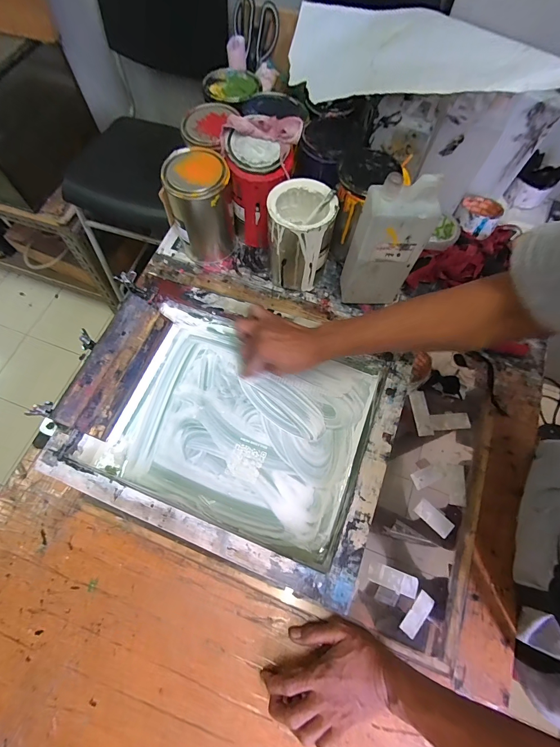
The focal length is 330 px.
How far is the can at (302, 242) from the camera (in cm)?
57.4
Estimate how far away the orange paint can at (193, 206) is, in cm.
59.5
